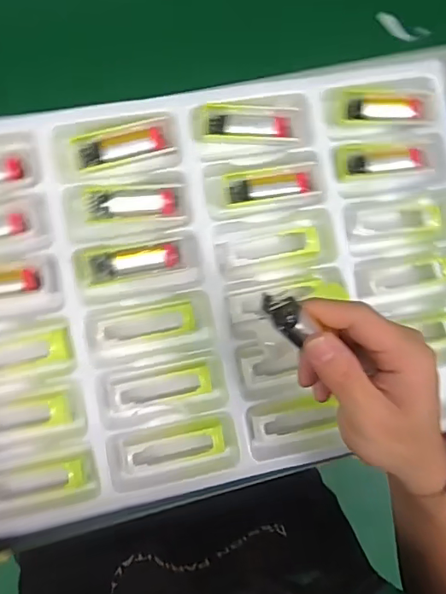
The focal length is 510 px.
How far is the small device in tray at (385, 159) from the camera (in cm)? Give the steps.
Opposite edges: (346, 165), (423, 158)
Physical size ~ 6.6 cm
Size in the image = sqrt((423 - 346)**2 + (165 - 158)**2) = 77 px
Distance from the camera = focal length * physical size / size in the image = 510 * 6.6 / 77 = 43.7 cm
